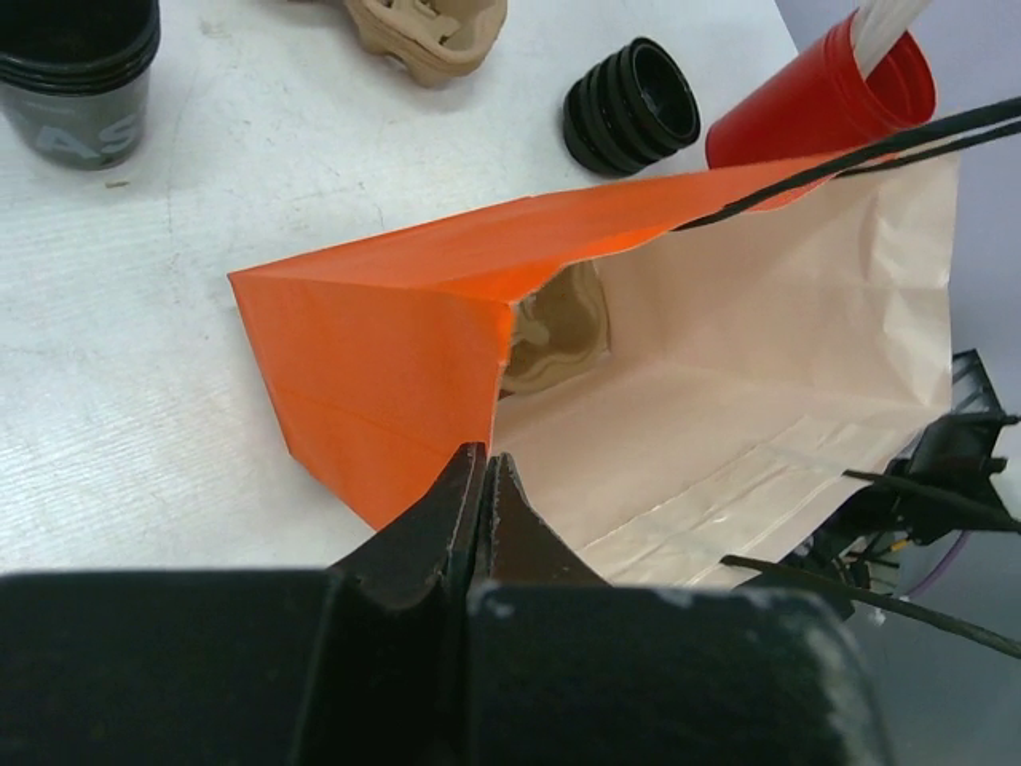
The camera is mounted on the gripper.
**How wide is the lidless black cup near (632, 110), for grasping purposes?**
0.109 m.

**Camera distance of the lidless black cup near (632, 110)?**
0.465 m.

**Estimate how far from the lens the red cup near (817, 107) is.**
0.493 m.

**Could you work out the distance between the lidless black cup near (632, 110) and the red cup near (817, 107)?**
0.157 m.

